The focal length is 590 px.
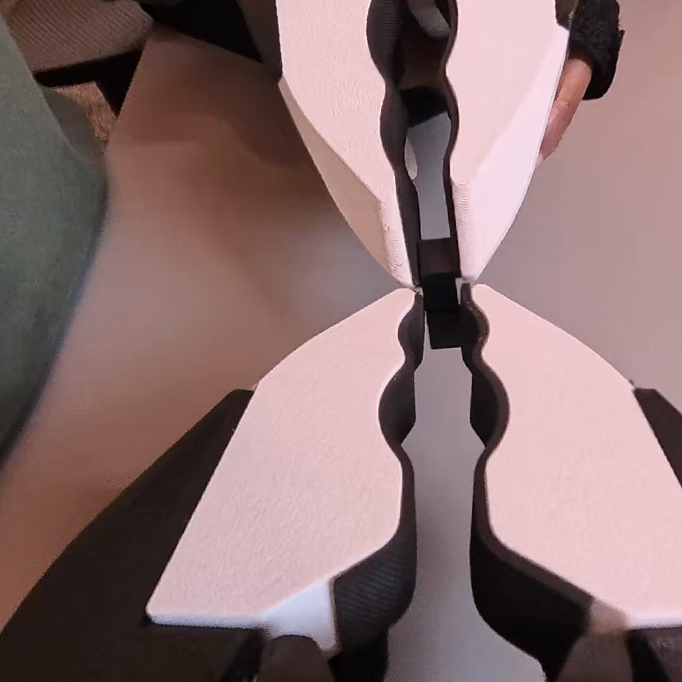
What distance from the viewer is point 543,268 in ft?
0.69

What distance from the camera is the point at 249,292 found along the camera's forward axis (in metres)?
0.24

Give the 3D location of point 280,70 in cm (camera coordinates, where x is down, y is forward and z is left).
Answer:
(-6.2, 13.8, 1.2)

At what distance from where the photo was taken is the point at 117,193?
0.28 m

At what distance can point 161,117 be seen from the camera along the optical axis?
0.30 meters

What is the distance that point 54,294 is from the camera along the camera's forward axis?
0.25 meters

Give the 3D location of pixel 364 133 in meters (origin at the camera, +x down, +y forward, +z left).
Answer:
(-0.045, 0.129, -0.006)

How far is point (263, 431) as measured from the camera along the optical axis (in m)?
0.09

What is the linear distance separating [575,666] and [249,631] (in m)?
0.03

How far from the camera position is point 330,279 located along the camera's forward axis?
233 millimetres

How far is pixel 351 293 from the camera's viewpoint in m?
0.23

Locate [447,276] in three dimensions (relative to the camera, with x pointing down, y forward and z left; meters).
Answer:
(-0.015, 0.130, -0.025)

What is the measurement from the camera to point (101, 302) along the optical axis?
0.847 feet
